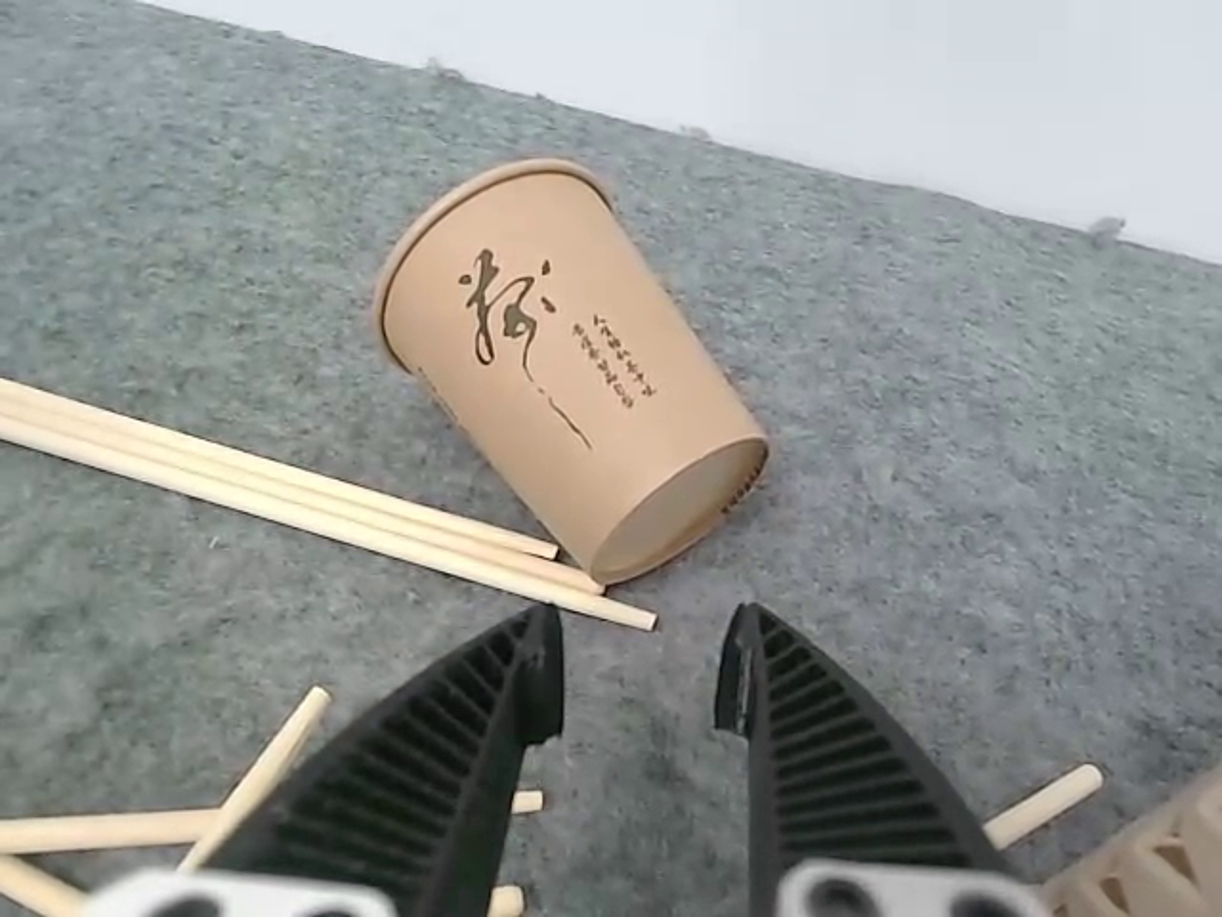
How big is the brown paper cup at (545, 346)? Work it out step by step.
True size ≈ 10.3 cm
Edges: (446, 198), (680, 549)
Apparent size = √((680 − 446)² + (549 − 198)²) = 422 px
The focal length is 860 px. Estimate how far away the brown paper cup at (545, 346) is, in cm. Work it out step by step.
Depth = focal length × true size ÷ apparent size = 860 × 10.3 ÷ 422 = 21.0 cm
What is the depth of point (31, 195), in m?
0.287
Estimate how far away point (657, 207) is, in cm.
32.7
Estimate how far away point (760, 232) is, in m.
0.322
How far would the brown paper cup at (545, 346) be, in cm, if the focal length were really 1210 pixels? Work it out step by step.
Depth = focal length × true size ÷ apparent size = 1210 × 10.3 ÷ 422 = 29.5 cm
